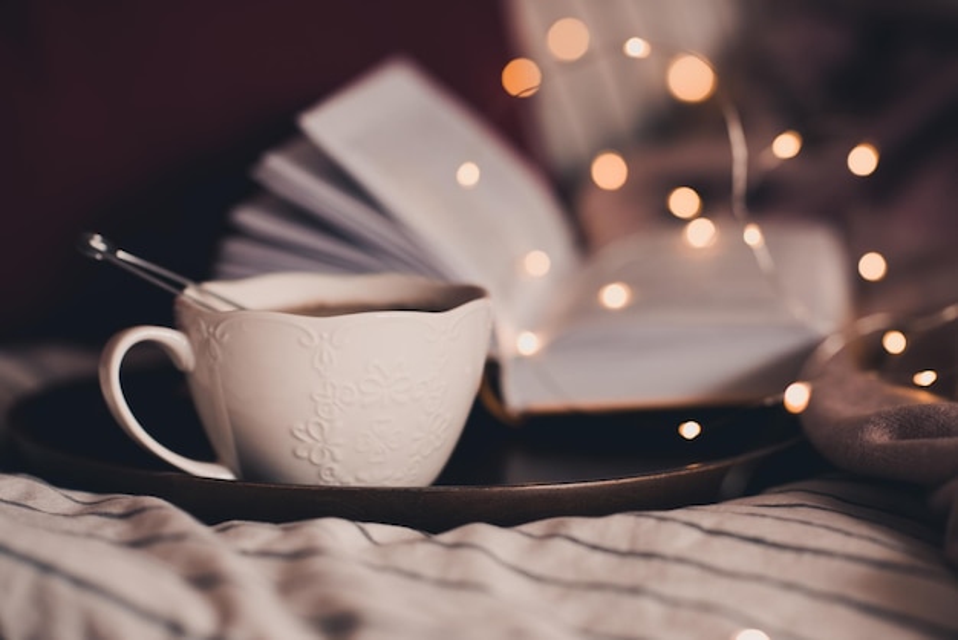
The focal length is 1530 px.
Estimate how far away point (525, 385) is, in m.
0.560
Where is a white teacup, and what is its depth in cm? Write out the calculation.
Pixel: (320, 377)
Edge pixels: (103, 386), (482, 365)
Apparent size = √((482 − 103)² + (386 − 365)²) = 380 px
True size ≈ 11.9 cm
Distance = focal length × true size / apparent size = 1530 × 11.9 / 380 = 47.9 cm
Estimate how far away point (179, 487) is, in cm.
47.3
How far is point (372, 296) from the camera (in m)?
0.524
